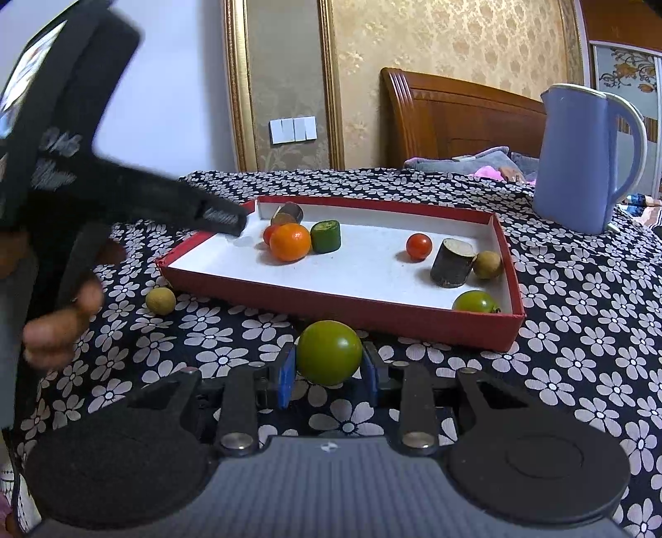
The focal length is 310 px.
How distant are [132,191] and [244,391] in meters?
0.09

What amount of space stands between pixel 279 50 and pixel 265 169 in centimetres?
46.7

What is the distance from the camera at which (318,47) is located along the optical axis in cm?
93.8

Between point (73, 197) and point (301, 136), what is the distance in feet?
3.64

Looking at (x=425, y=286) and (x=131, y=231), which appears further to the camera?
(x=131, y=231)

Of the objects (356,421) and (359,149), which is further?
(359,149)

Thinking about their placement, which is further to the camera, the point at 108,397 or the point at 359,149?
the point at 359,149

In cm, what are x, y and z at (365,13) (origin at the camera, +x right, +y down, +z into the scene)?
(15.6, -111.7, 95.8)

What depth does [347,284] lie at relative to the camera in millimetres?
278

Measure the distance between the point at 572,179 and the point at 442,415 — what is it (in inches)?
17.38

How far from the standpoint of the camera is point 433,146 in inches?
48.40

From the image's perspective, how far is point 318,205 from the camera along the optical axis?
39.5cm

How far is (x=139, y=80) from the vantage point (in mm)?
796

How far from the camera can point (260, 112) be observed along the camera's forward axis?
3.205ft

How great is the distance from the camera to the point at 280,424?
15.2cm

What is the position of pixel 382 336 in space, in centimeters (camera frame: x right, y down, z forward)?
(3.9, 4.3, 21.8)

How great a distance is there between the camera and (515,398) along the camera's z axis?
66mm

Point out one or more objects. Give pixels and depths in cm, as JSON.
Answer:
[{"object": "yellow fruit", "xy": [161, 300], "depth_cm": 24.9}, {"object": "red tray", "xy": [339, 307], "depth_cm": 21.5}, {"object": "tablecloth", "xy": [579, 331], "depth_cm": 19.1}, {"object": "green tomato", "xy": [328, 353], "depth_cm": 12.7}]
